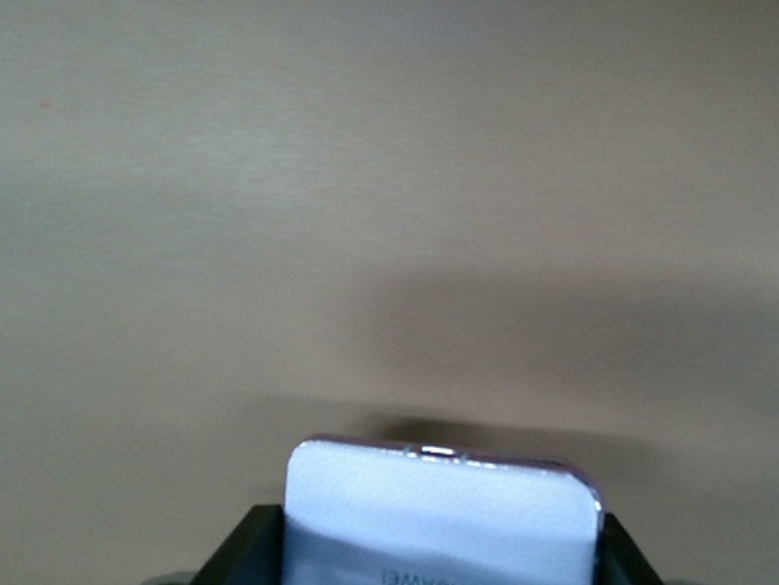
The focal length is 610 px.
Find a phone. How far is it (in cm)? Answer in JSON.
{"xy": [437, 565], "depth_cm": 13.3}
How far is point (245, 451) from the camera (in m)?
0.185
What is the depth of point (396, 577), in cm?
13.5
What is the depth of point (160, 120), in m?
0.175
